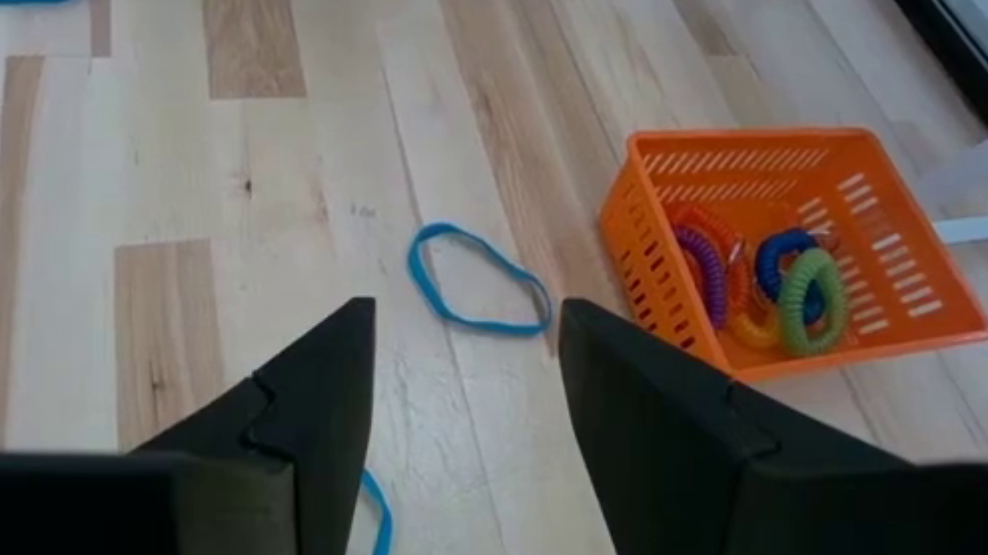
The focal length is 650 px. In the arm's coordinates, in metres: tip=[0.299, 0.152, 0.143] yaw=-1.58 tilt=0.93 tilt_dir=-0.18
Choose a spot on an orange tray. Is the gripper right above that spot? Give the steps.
Orange tray: pixel (777, 178)
Spot straight below the gripper: (339, 482)
Offset right in the picture ≈ 0.221 m
Offset up in the picture ≈ 0.155 m
Picture right, in the arm's axes = (cos(yaw), sin(yaw)) = (cos(-1.58), sin(-1.58)) = (-0.009, -1.000)
Picture up, in the arm's axes = (-sin(yaw), cos(yaw)) = (1.000, -0.009)
Move = offset right × picture right + offset up × picture up = 0.221 × (-0.009, -1.000) + 0.155 × (1.000, -0.009) = (0.153, -0.222) m
Goal = tip + move = (0.299, 0.152) + (0.153, -0.222) = (0.452, -0.070) m
Length of the move = √(0.153² + (-0.222)²) = 0.270 m
Lined up (within 0.02 m)? 0.270 ≥ 0.02, so no
